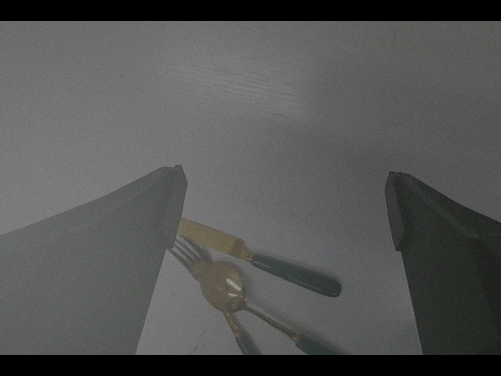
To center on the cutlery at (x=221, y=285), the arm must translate left.
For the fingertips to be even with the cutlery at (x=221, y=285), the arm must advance 0.035 metres.
